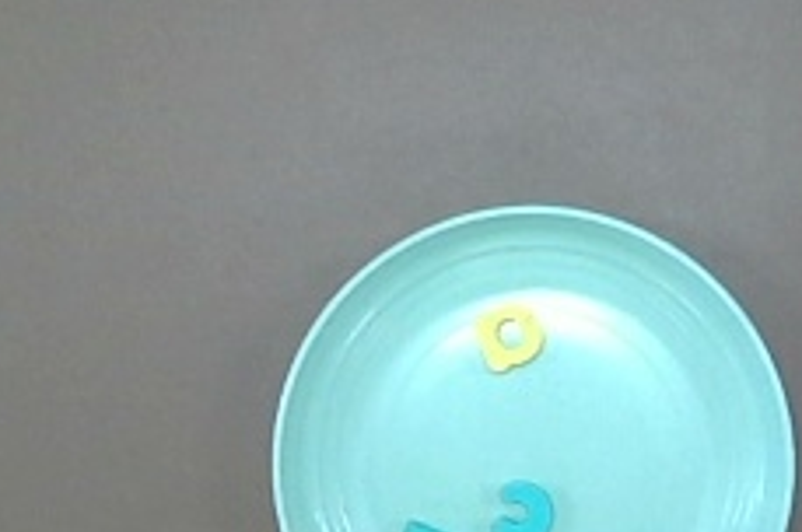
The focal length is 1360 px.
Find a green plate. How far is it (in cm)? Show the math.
Pixel: (541, 348)
Edge pixels: (274, 465), (793, 465)
Apparent span = 793 - 274 = 519 px
Real span: about 19.7 cm
Distance from the camera = focal length * real span / apparent span = 1360 * 19.7 / 519 = 51.6 cm
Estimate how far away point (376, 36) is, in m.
0.536
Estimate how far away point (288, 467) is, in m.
0.520
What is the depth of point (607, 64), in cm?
53.3
